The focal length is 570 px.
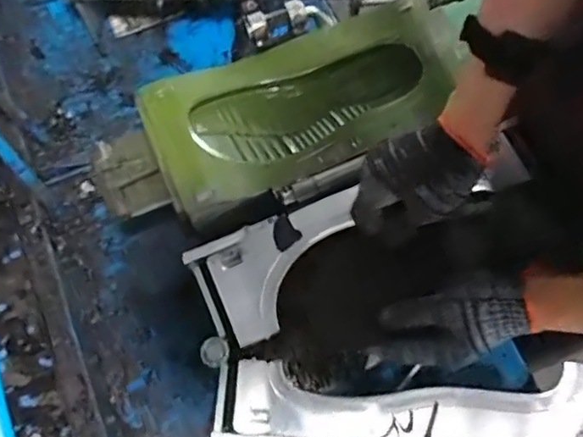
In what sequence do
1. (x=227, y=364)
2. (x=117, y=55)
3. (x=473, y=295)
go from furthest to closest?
(x=117, y=55) > (x=227, y=364) > (x=473, y=295)

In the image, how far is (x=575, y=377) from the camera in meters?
0.541

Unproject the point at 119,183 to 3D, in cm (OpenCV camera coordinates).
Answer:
(-18.7, -3.8, 62.1)

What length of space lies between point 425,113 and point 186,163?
10.74 inches

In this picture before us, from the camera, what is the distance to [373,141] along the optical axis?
2.066 ft

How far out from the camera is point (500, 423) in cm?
52.4

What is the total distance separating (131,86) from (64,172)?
6.66 inches

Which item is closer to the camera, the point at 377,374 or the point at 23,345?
the point at 377,374

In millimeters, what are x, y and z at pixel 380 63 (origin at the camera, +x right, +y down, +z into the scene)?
(106, -183, 676)

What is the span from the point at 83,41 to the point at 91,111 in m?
0.130

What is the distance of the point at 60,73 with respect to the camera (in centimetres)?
87.8

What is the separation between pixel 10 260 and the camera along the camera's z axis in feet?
5.237

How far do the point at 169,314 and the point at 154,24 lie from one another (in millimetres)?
458

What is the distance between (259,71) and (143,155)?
16.9cm

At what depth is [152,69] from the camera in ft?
2.875

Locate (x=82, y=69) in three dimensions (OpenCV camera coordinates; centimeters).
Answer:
(-32.2, -23.0, 87.8)

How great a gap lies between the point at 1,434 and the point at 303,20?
1.745 feet

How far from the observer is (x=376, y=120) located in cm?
64.0

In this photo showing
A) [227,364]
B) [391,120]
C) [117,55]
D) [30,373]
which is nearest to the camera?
[227,364]

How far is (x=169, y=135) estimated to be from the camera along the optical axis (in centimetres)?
64.0

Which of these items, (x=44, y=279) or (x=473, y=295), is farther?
(x=44, y=279)

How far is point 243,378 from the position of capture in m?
0.562
